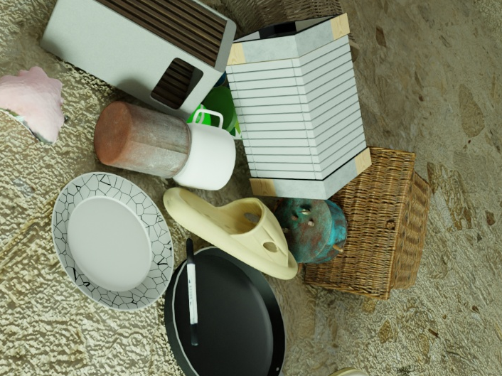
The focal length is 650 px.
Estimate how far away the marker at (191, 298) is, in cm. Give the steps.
Opposite edges: (189, 237), (195, 346)
Real span across the view ≈ 14.6 cm
Span in pixels = √((195 - 189)² + (346 - 237)²) = 109 px
Distance from the camera = focal length · real span / span in pixels = 650 · 14.6 / 109 = 87.1 cm
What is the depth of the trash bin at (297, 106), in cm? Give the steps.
Opposite edges: (285, 21), (314, 198)
Real span across the view ≈ 28.2 cm
Span in pixels = √((314 - 285)² + (198 - 21)²) = 179 px
Distance from the camera = focal length · real span / span in pixels = 650 · 28.2 / 179 = 102.4 cm
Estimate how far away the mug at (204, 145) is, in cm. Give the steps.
Opposite edges: (219, 113), (199, 189)
Real span across the view ≈ 11.6 cm
Span in pixels = √((219 - 199)² + (189 - 113)²) = 79 px
Distance from the camera = focal length · real span / span in pixels = 650 · 11.6 / 79 = 95.4 cm
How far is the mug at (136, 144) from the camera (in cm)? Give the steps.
Opposite edges: (95, 127), (189, 151)
Real span across the view ≈ 13.6 cm
Span in pixels = √((189 - 95)² + (151 - 127)²) = 97 px
Distance from the camera = focal length · real span / span in pixels = 650 · 13.6 / 97 = 91.1 cm
